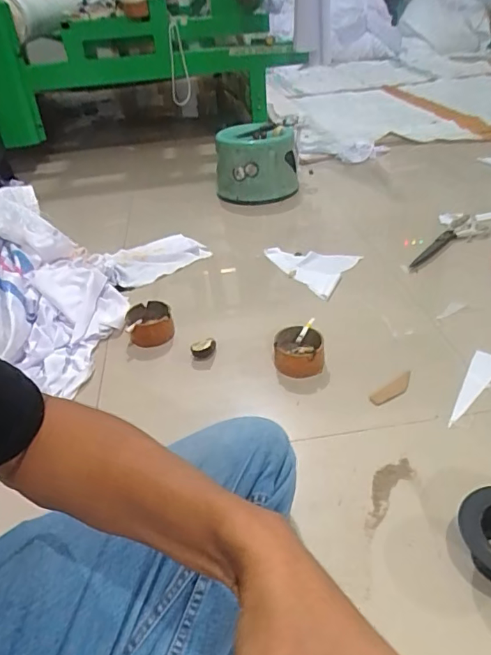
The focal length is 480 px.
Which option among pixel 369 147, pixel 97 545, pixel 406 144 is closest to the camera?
pixel 97 545

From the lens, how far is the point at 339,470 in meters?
0.64

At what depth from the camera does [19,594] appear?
0.39 m

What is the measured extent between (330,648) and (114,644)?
0.24 meters

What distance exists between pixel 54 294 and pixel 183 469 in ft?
2.42

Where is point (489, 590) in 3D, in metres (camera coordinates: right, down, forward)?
(0.254, 0.274, 0.505)

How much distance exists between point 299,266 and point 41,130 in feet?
4.74

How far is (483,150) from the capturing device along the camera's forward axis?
6.881 feet

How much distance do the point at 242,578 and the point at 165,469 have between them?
0.284 feet

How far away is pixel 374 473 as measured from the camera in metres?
0.63

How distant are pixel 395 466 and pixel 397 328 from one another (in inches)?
11.62

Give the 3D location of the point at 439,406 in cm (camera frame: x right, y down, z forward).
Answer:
(28.8, 11.8, 72.1)

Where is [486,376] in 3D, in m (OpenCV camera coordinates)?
(0.385, 0.078, 0.775)

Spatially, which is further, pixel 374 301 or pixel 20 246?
pixel 20 246

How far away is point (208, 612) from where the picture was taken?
423 millimetres

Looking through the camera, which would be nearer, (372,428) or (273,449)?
(273,449)

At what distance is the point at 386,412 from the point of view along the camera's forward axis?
722 mm

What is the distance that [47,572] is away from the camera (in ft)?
1.33

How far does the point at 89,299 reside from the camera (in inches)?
37.91

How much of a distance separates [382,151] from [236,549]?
1771mm

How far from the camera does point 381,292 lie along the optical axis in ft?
3.23

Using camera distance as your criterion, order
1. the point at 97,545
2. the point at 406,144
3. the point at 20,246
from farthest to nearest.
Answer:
the point at 406,144
the point at 20,246
the point at 97,545

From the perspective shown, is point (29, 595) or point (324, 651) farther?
point (29, 595)
